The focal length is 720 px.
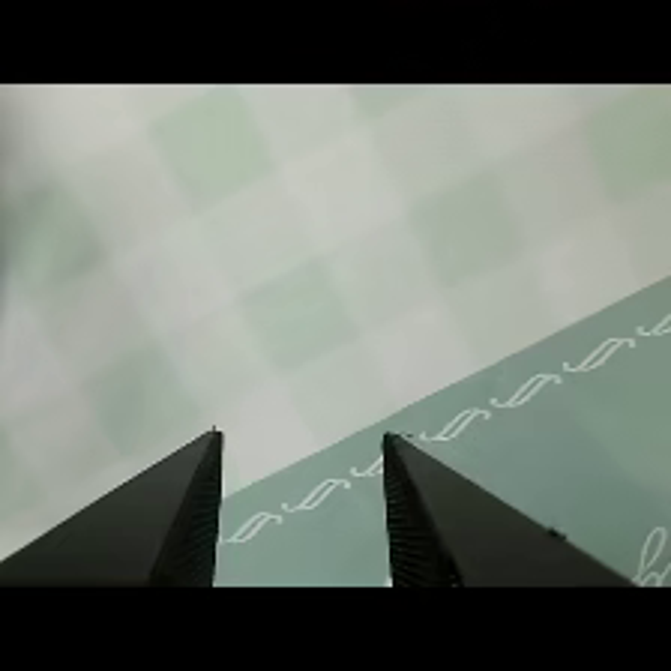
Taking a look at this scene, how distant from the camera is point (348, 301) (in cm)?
30.2

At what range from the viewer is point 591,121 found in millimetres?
289

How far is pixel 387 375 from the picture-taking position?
0.31 m

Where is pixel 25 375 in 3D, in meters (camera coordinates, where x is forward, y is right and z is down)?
(0.305, -0.122, 0.012)

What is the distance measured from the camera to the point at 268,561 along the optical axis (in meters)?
0.33

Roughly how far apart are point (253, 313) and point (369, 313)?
49 millimetres

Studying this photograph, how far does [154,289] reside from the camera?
0.30 m

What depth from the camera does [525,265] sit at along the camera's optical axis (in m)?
0.30

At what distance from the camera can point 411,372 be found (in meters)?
0.31

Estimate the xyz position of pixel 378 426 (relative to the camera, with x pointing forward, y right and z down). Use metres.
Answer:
(0.316, 0.029, 0.035)

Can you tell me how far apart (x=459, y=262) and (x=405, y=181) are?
4.1 cm

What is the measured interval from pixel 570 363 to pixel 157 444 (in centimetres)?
18.3

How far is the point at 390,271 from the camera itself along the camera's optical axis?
30.0 cm

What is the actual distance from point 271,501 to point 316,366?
0.216ft

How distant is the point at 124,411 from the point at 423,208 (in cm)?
15.3

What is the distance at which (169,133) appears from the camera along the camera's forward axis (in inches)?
11.17

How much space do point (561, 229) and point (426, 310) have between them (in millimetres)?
65

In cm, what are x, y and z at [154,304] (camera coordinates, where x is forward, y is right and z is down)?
(30.0, -6.6, -1.8)
